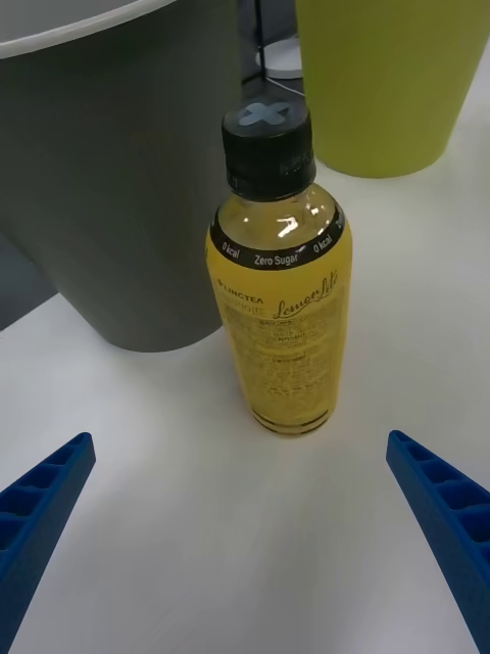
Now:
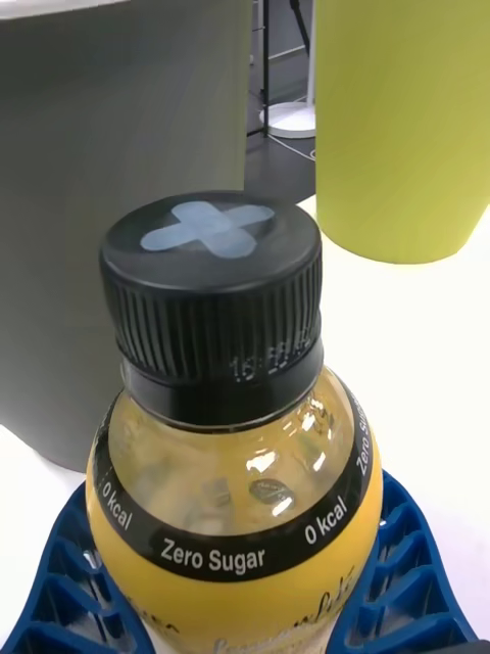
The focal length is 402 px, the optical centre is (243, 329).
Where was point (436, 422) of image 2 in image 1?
[406, 292]
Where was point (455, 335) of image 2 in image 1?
[425, 229]
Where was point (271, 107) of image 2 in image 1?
[266, 48]
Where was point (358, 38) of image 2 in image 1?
out of view
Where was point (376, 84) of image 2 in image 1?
[340, 19]
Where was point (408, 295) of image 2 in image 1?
[387, 202]
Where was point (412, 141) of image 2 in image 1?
[376, 66]
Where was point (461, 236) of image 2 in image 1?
[432, 147]
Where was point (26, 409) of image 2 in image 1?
[104, 292]
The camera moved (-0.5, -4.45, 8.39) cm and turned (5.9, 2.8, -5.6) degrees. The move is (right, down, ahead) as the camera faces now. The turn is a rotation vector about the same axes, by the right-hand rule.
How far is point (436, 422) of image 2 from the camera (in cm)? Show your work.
Match in image 1: (406, 292)
Lens distortion: small
Corrected for the turn = (406, 292) rotated by (-5.9, -2.8, 5.6) degrees = (384, 349)
Disparity in y = 349 − 422 = -73 px
Pixels from centre = 349 − 329 = 20 px
Depth = (focal length × move down − pixels from centre × move ahead) ÷ disparity = (402 × (-4.45) − 20 × 8.39) ÷ (-73) = (-1788.9 − 167.8) ÷ (-73) = -1956.7 ÷ (-73) = 26.8 cm
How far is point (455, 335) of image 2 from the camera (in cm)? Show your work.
Match in image 1: (425, 229)
Lens distortion: small
Corrected for the turn = (425, 229) rotated by (-5.9, -2.8, 5.6) degrees = (405, 290)
Disparity in x = 405 − 455 = -50 px
Pixels from centre = 405 − 243 = 162 px
Depth = (focal length × move right − pixels from centre × move ahead) ÷ disparity = (402 × (-0.5) − 162 × 8.39) ÷ (-50) = (-201 − 1359.18) ÷ (-50) = -1560.18 ÷ (-50) = 31.2 cm
